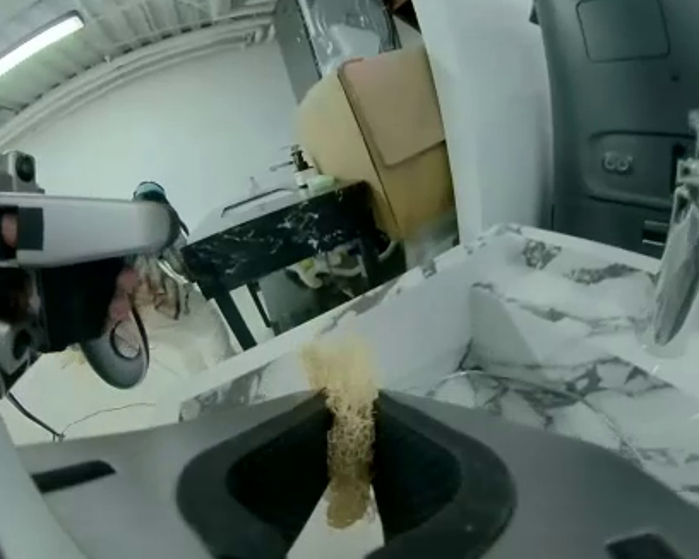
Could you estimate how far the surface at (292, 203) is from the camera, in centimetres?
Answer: 62.0 centimetres
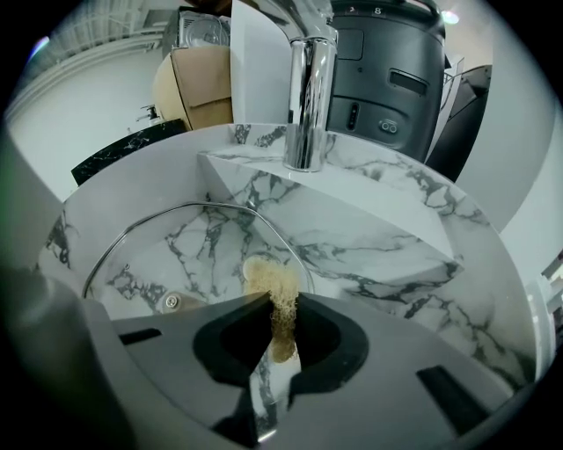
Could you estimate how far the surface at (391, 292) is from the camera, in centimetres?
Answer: 11.9 centimetres
